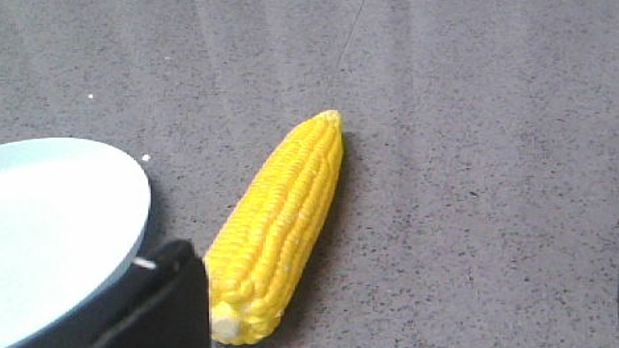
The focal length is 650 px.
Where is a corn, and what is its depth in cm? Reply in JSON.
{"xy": [255, 258], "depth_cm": 31.7}
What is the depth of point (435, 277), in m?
0.364
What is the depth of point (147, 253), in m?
0.388
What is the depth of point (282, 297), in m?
0.320
